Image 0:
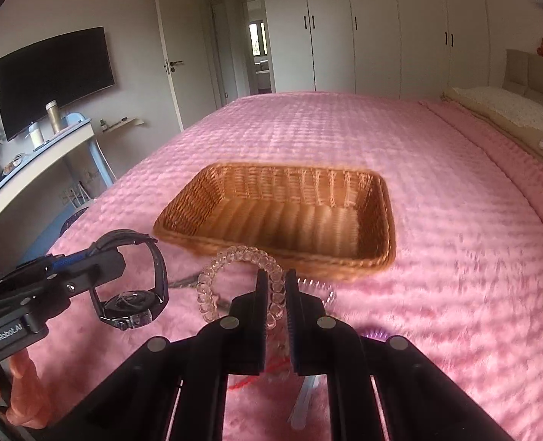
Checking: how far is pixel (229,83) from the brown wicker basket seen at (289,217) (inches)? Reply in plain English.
The distance is about 157.9 inches.
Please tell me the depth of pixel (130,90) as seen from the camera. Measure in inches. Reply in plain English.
58.9 inches, roughly.
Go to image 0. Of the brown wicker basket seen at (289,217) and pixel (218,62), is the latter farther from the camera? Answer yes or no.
yes
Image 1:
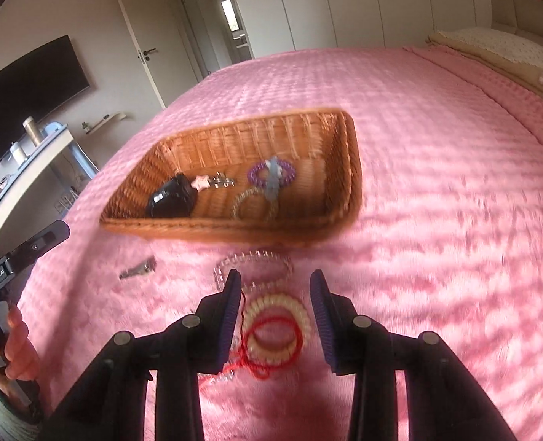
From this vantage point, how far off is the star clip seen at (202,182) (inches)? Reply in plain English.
Depth: 10.7 inches.
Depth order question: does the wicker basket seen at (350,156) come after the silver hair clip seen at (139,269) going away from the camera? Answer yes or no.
no
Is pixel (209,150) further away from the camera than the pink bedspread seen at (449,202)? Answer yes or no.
yes
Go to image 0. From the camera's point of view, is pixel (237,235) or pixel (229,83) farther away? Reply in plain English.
That's pixel (229,83).
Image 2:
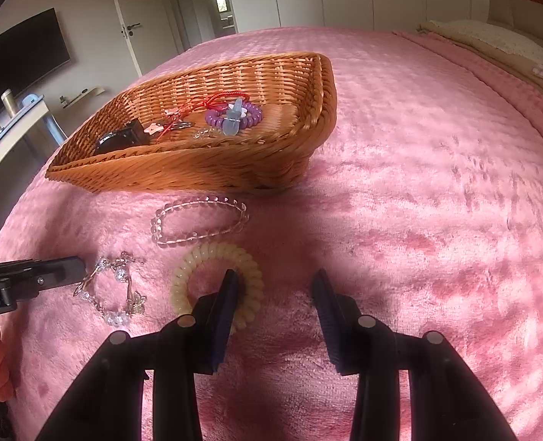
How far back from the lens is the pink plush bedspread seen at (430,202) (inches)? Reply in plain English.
The camera is 5.5 inches from the pink plush bedspread seen at (430,202).
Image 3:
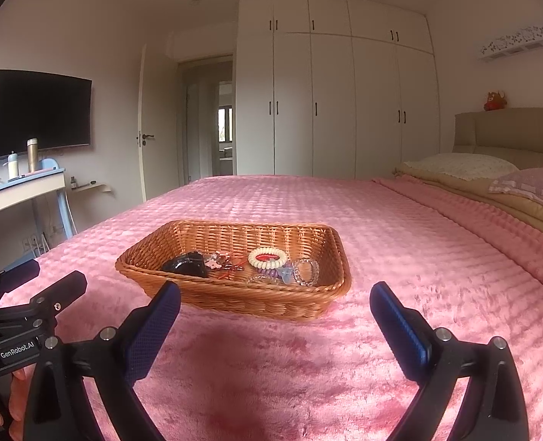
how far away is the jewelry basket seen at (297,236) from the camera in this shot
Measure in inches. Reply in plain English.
Roughly 15.1 inches.
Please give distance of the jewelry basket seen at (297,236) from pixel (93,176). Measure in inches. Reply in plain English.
About 77.2 inches apart.
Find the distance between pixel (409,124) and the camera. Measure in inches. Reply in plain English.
About 74.3 inches from the camera.
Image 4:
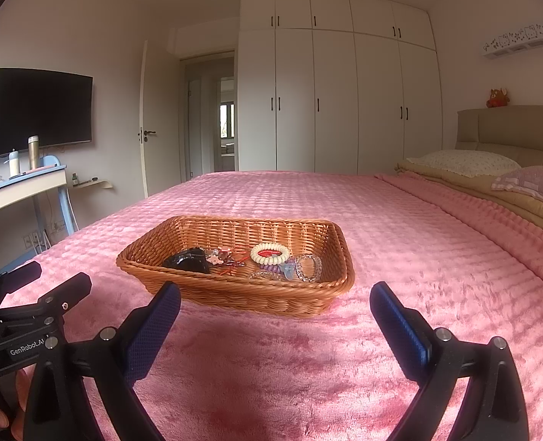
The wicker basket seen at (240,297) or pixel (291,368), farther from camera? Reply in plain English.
The farther one is the wicker basket seen at (240,297).
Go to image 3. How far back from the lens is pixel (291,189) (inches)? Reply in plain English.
I'd estimate 40.0 inches.
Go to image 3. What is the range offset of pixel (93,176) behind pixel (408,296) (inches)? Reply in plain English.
49.3 inches.
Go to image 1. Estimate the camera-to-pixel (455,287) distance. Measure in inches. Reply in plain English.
I'd estimate 5.6 inches.
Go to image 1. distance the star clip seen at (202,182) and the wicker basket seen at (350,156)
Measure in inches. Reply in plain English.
Roughly 6.8 inches in a straight line.
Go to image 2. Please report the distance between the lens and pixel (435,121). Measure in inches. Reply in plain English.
I'd say 8.1 inches.
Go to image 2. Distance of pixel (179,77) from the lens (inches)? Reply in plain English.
It's 9.7 inches away.
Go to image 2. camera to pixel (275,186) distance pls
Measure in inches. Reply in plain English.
Pixel (275,186) sits about 6.1 inches away.
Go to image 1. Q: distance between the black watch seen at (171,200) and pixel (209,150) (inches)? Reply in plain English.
Estimated: 4.9 inches.
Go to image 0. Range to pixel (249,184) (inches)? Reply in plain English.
15.5 inches, roughly.
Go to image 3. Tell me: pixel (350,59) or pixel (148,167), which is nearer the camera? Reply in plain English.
Closer: pixel (350,59)
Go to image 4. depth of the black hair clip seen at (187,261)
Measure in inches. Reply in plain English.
About 10.8 inches.
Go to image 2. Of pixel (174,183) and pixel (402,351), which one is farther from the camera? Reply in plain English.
The farther one is pixel (174,183).
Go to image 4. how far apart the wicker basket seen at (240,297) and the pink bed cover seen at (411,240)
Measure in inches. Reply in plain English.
I'd say 15.5 inches.
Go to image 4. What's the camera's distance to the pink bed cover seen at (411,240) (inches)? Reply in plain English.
Depth: 17.4 inches.
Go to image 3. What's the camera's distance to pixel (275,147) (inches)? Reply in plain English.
82.9 inches, roughly.
